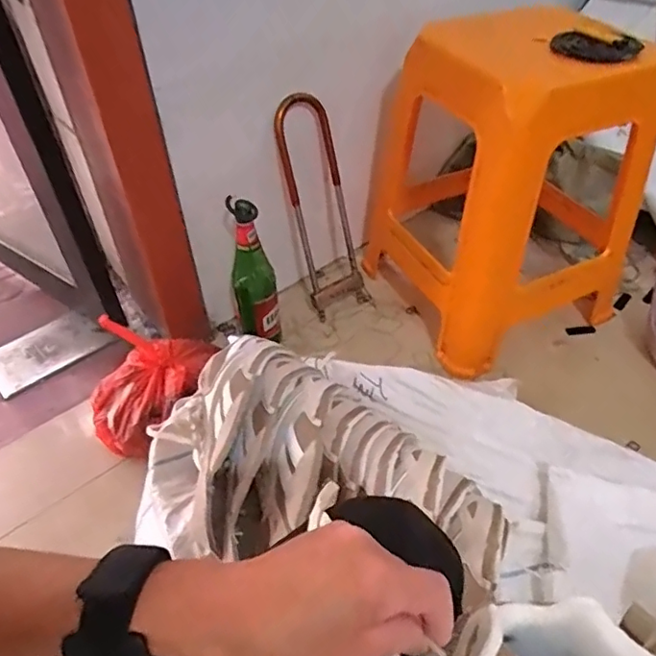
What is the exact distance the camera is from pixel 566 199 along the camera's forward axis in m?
1.135

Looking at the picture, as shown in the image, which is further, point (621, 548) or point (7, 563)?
point (621, 548)

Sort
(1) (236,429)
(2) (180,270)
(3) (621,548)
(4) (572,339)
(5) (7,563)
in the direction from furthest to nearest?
(2) (180,270)
(4) (572,339)
(3) (621,548)
(1) (236,429)
(5) (7,563)

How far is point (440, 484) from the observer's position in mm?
551

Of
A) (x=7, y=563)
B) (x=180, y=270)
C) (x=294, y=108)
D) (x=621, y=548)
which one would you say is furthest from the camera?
(x=180, y=270)

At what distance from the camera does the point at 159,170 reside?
948mm

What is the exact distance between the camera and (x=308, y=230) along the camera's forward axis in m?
1.056

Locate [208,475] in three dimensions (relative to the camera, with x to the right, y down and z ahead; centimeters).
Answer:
(-12.1, 15.0, 56.6)

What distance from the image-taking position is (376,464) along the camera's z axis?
1.870 ft

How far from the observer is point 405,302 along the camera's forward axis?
104.7cm

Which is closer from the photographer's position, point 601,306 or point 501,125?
point 501,125

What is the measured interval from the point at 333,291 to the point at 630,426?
53.8cm

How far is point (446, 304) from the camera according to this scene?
0.912m

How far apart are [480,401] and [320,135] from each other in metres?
0.512

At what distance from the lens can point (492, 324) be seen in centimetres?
87.3

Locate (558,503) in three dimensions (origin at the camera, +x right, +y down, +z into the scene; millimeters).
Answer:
(284, 216, 674)

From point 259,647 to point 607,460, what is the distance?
26.87 inches

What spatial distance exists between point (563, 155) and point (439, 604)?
40.90 inches

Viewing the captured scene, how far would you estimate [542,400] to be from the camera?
884 millimetres

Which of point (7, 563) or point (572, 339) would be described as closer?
point (7, 563)

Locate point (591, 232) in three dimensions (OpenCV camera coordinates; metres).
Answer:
(0.558, -0.202, 1.164)

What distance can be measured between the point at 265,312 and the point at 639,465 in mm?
605

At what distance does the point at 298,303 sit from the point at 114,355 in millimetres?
334
